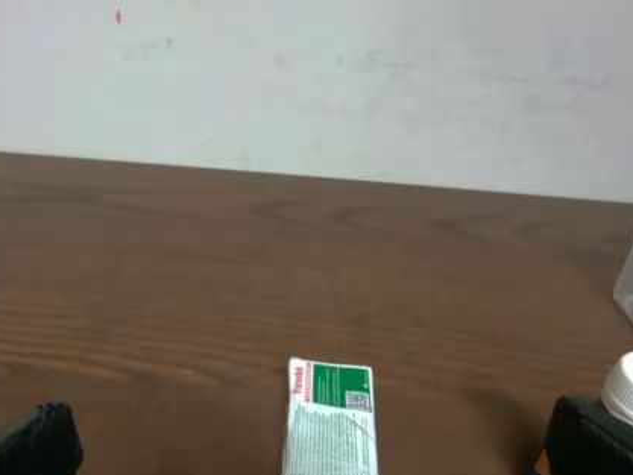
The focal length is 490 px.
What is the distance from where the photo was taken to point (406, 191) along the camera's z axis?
2.013ft

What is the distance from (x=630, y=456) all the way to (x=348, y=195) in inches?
20.63

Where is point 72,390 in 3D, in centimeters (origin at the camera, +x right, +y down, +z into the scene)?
(-15.4, 9.6, 30.2)

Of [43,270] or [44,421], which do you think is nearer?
[44,421]

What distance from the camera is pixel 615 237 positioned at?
1.835 ft

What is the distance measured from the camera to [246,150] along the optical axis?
0.61m

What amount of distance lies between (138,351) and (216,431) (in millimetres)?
89

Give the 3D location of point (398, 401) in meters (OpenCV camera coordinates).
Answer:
(0.053, 0.108, 0.323)

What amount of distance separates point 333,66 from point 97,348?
38.6 cm

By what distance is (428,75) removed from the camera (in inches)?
21.99

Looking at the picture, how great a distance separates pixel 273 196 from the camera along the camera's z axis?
56.7 centimetres

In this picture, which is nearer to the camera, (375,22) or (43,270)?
(43,270)

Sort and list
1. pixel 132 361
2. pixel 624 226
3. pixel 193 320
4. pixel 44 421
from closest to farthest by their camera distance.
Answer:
pixel 44 421 < pixel 132 361 < pixel 193 320 < pixel 624 226

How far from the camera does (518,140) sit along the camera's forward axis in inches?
23.44

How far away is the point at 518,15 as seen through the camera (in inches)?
20.71

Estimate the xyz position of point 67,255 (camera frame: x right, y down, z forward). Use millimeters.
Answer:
(-220, 16, 428)

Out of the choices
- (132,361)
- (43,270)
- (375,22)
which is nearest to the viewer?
(132,361)

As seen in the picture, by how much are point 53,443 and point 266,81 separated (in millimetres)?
526

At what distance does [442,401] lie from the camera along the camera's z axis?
1.067ft

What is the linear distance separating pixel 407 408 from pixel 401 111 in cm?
37.0

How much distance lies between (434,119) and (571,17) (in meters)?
0.17

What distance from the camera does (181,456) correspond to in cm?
27.1
